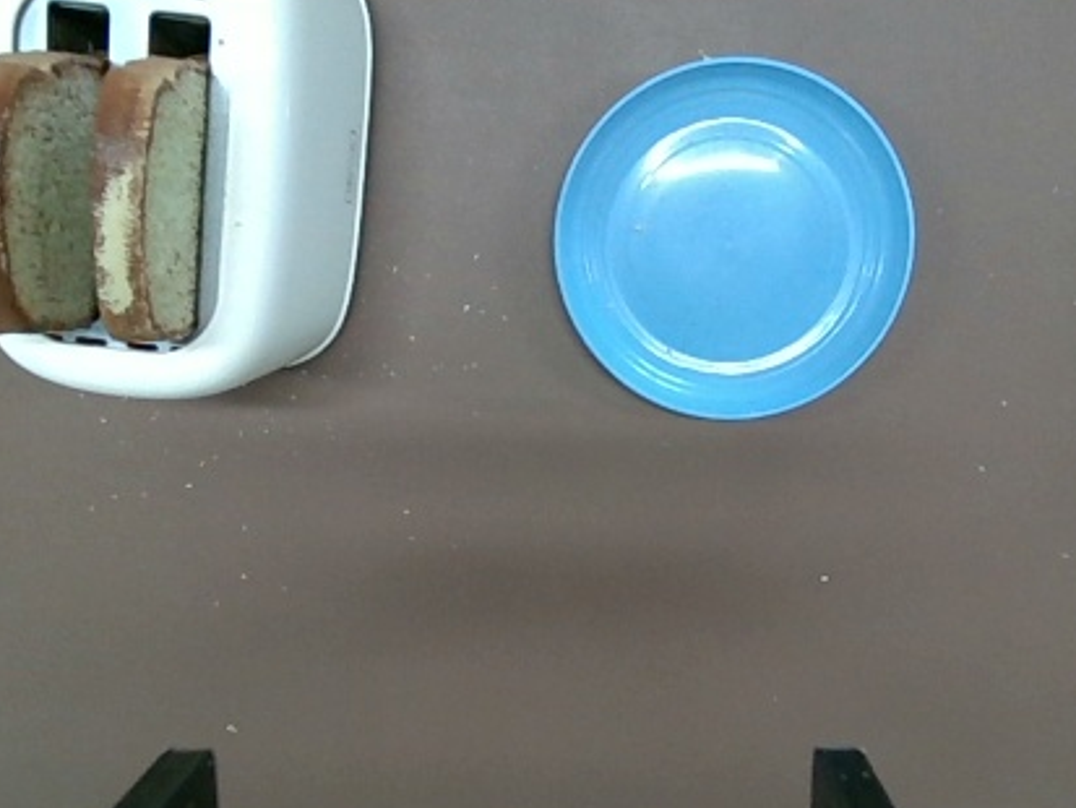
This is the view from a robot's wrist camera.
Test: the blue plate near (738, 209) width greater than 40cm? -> no
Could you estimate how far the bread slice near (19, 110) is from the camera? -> approximately 35.0cm
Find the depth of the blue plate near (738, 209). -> approximately 56.9cm
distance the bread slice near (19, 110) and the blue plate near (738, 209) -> approximately 35.9cm
